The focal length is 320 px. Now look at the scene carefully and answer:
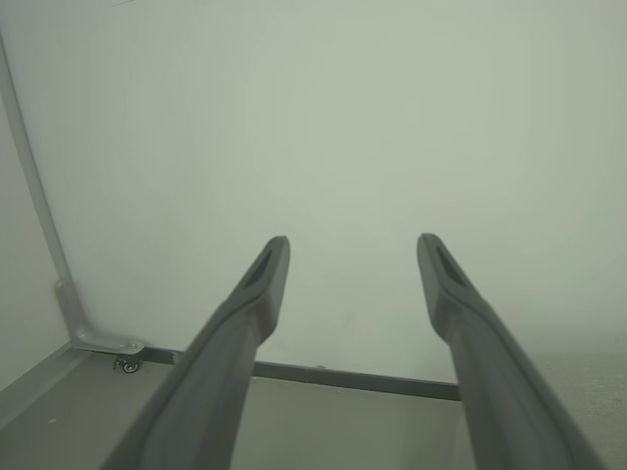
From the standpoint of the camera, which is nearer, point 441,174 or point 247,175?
point 441,174

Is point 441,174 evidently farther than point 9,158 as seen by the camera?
No

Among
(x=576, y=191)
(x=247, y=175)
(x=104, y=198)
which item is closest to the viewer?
(x=576, y=191)

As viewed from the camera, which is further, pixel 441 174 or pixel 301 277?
pixel 301 277

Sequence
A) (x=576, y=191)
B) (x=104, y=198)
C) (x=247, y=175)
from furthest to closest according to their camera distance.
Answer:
1. (x=104, y=198)
2. (x=247, y=175)
3. (x=576, y=191)

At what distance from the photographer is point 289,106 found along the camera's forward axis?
621mm

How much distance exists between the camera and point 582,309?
58.1cm

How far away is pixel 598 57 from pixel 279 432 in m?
0.903

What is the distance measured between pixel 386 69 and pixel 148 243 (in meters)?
0.657

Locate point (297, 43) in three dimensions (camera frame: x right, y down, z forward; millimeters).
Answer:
(-25, -328, 581)

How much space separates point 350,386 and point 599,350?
560 mm

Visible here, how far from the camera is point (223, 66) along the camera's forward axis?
0.633m

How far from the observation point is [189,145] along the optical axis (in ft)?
2.316

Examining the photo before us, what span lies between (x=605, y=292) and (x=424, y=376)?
41.2cm

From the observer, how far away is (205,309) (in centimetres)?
84.1

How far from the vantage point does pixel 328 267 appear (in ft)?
2.323

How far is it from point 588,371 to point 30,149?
1.171m

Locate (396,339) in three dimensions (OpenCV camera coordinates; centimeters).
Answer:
(19.5, 24.4, 72.5)

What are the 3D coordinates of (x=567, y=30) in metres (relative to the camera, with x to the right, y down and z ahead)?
(0.374, -0.303, 0.458)

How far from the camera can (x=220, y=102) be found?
657 mm

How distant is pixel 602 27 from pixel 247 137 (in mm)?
598

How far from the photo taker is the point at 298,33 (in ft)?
1.887

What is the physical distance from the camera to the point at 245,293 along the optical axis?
88 millimetres
